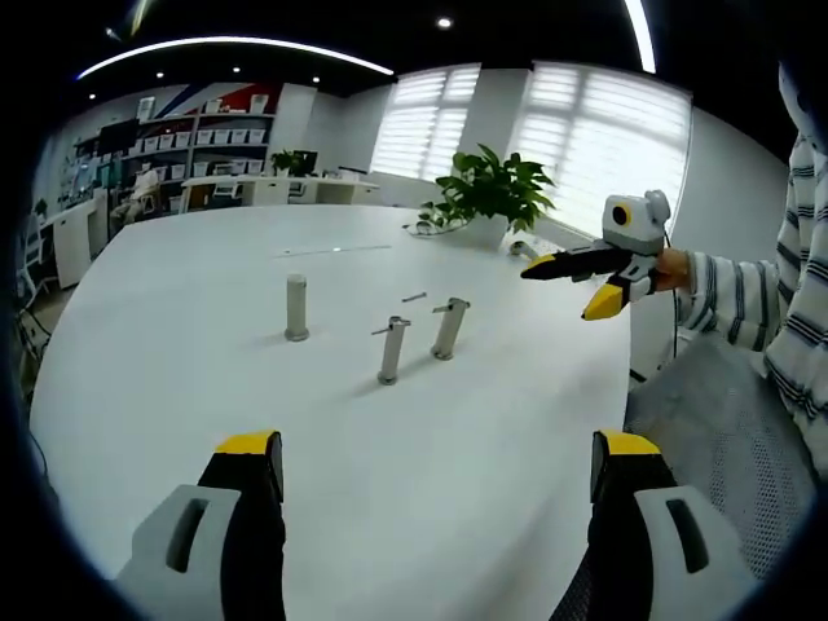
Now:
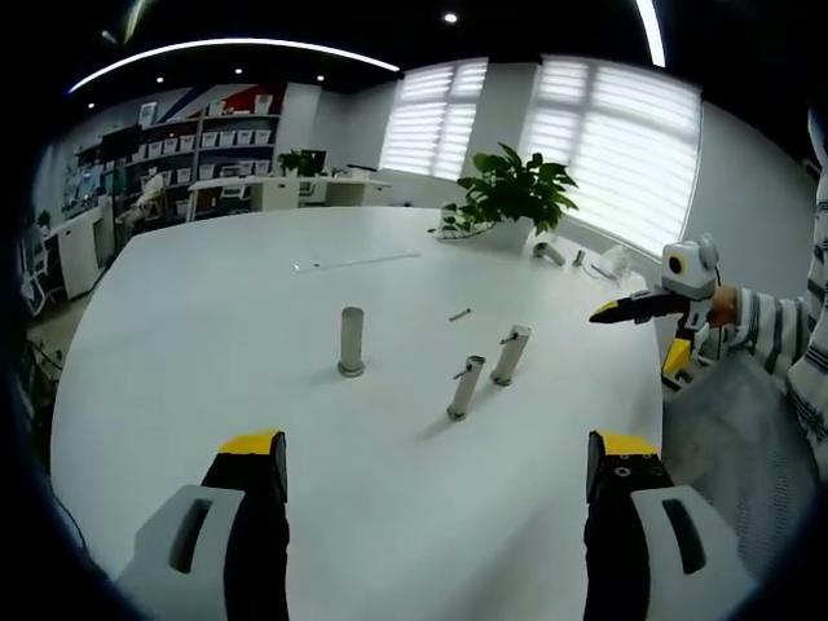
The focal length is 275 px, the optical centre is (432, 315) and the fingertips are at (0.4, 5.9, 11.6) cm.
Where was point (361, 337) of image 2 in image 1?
[304, 306]
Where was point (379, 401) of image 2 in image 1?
[315, 362]
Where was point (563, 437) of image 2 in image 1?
[502, 408]
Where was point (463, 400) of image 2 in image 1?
[392, 364]
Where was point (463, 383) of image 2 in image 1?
[388, 345]
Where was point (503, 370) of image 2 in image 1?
[443, 344]
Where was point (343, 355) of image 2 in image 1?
[289, 322]
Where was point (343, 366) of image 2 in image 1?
[289, 332]
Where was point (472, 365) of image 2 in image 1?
[394, 325]
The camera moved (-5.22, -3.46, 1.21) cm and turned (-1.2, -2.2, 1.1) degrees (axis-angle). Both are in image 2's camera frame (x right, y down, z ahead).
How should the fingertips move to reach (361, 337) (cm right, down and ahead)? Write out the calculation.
In image 1: (304, 306)
Lens distortion: too large to triangulate
Depth by eye ≈ 24.0 cm
Right of the camera ≈ -6.4 cm
Down from the camera ≈ 2.0 cm
From the fingertips = (right, down, depth) - fingertips = (-6.4, 2.0, 24.0) - (0.4, 5.9, 11.6) = (-6.8, -3.9, 12.4) cm
Would the fingertips close on that exact spot? no
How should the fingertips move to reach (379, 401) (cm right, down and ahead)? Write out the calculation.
In image 1: (315, 362)
Lens distortion: too large to triangulate
Depth by eye ≈ 23.2 cm
Right of the camera ≈ -4.7 cm
Down from the camera ≈ 7.6 cm
From the fingertips = (right, down, depth) - fingertips = (-4.7, 7.6, 23.2) - (0.4, 5.9, 11.6) = (-5.1, 1.7, 11.6) cm
Would the fingertips close on that exact spot? no
